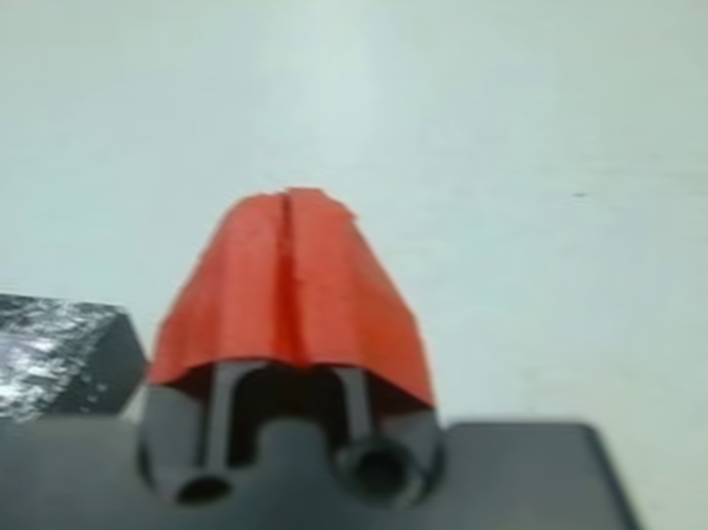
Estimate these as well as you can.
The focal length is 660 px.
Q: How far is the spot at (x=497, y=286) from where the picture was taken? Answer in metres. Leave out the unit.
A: 0.224
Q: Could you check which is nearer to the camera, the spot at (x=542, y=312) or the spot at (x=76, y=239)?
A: spot at (x=542, y=312)
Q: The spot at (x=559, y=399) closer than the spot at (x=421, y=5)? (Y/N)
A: Y
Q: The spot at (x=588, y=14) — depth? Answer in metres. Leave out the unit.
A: 0.457
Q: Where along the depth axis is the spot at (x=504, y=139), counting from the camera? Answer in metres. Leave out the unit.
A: 0.317
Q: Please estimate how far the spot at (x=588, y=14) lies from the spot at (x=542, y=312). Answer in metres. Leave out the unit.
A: 0.320
